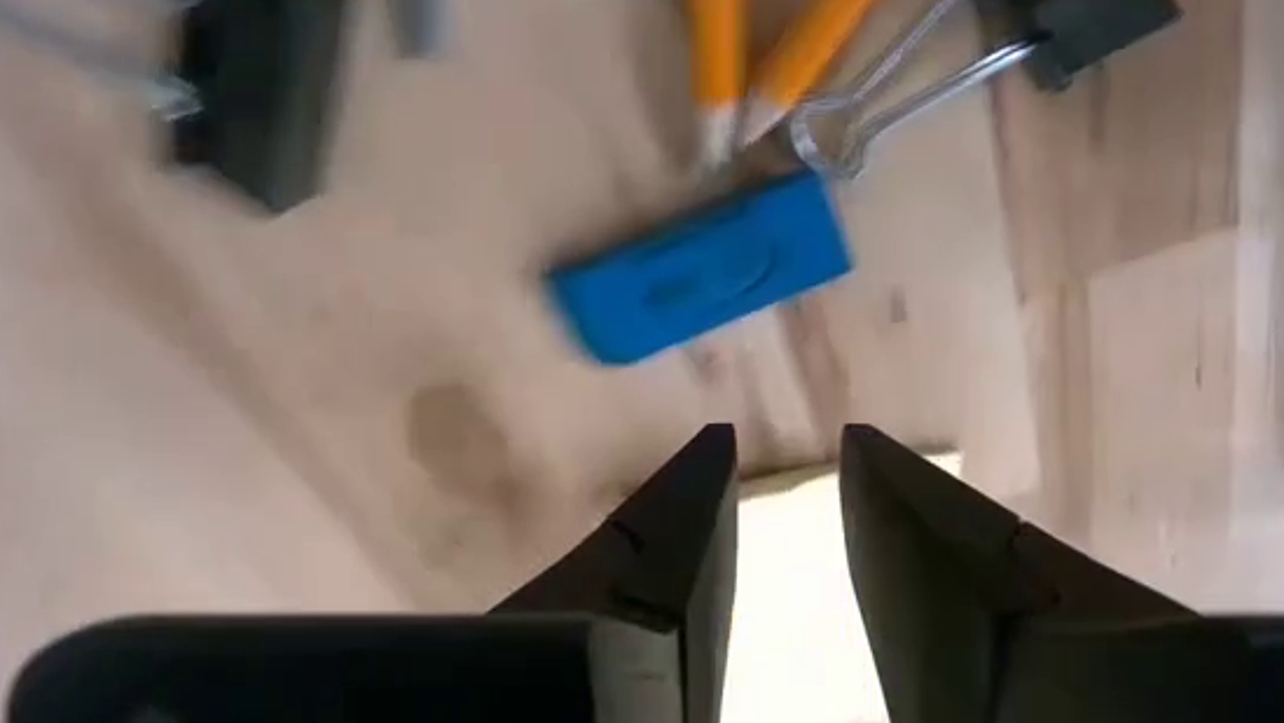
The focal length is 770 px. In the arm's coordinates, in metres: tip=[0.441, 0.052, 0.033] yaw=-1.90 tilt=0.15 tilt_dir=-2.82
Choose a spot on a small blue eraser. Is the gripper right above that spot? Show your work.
Small blue eraser: pixel (695, 263)
Going straight down, the gripper lands at: (768, 338)
Error right in the picture ≈ -0.013 m
Error up in the picture ≈ 0.018 m
Picture right, in the arm's axes = (cos(yaw), sin(yaw)) = (cos(-1.90), sin(-1.90)) = (-0.323, -0.946)
Picture up, in the arm's axes = (-sin(yaw), cos(yaw)) = (0.946, -0.323)
Move = error right · picture right + error up · picture up = -0.013 · (-0.323, -0.946) + 0.018 · (0.946, -0.323) = (0.021, 0.006) m
Goal = tip + move = (0.441, 0.052) + (0.021, 0.006) = (0.462, 0.058) m
Distance to move = √(0.021² + 0.006²) = 0.022 m
Lined up (within 0.02 m)? 0.022 ≥ 0.02, so no
